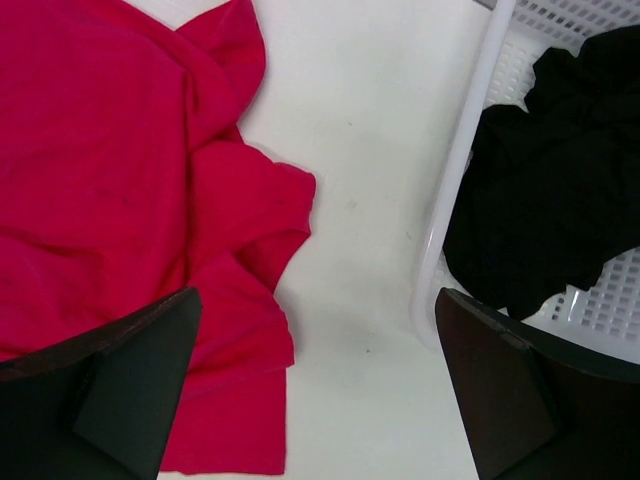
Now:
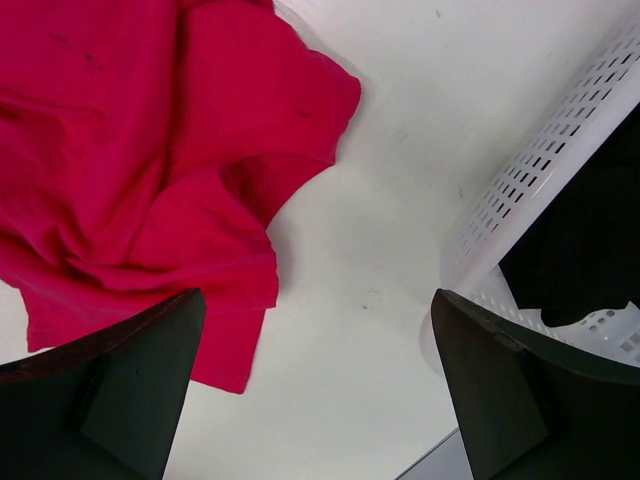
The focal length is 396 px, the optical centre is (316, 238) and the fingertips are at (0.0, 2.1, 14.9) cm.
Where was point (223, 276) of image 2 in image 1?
[246, 343]
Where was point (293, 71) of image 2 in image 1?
[266, 176]
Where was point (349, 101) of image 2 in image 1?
[309, 188]
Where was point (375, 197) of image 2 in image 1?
[348, 254]
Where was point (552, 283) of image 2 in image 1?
[500, 280]
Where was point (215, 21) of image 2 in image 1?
[209, 157]
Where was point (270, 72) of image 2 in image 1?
[251, 180]
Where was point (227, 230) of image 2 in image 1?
[244, 297]
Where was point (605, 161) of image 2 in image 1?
[490, 178]
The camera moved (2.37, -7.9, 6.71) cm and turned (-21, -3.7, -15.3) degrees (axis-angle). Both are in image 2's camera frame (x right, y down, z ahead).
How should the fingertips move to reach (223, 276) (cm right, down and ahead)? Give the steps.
Match in image 1: (246, 343)
Lens distortion: small
Corrected for the turn = (246, 343) rotated by (21, 3.7, 15.3) degrees = (268, 179)
Shift in y = 179 - 276 = -97 px
Pixels from centre = 179 - 238 = -59 px
Depth = (focal length * move down - pixels from centre * move ahead) / shift = (396 * (-7.9) - (-59) * 6.71) / (-97) = (-3128.4 - (-395.89)) / (-97) = -2732.51 / (-97) = 28.2 cm
Right of the camera = (x - centre x) * depth / focal length = (223 - 316) * 28.2 / 396 = -6.6 cm
Down from the camera = (y - centre y) * depth / focal length = (276 - 238) * 28.2 / 396 = 2.7 cm
Offset = (right, down, depth) - fingertips = (-6.6, 2.7, 28.2) - (0.0, 2.1, 14.9) = (-6.6, 0.6, 13.3) cm
If I closed now, would that point be between the fingertips? no
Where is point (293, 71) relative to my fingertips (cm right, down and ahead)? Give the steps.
Match in image 1: (266, 176)
Lens distortion: small
Corrected for the turn = (266, 176) rotated by (21, 3.7, 15.3) degrees = (328, 3)
Shift in y = 3 - 71 = -68 px
Pixels from centre = 3 - 238 = -235 px
Depth = (focal length * move down - pixels from centre * move ahead) / shift = (396 * (-7.9) - (-235) * 6.71) / (-68) = (-3128.4 - (-1576.85)) / (-68) = -1551.55 / (-68) = 22.8 cm
Right of the camera = (x - centre x) * depth / focal length = (293 - 316) * 22.8 / 396 = -1.3 cm
Down from the camera = (y - centre y) * depth / focal length = (71 - 238) * 22.8 / 396 = -9.6 cm
Offset = (right, down, depth) - fingertips = (-1.3, -9.6, 22.8) - (0.0, 2.1, 14.9) = (-1.3, -11.7, 7.9) cm
If I closed now, would that point be between the fingertips? no
